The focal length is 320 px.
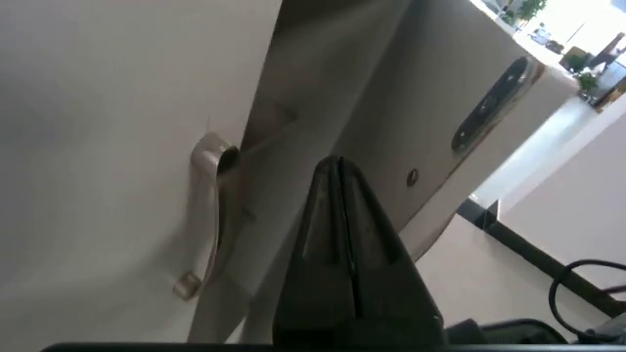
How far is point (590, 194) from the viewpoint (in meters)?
1.074

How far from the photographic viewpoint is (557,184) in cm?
113.4

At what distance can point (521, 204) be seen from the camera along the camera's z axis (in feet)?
4.026

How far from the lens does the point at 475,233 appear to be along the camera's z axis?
1287 mm

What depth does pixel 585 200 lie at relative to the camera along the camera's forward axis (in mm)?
1091

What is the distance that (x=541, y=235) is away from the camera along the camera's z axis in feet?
3.979

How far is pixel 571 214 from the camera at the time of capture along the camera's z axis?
1.129 m

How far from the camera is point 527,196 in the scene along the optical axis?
1.202 metres
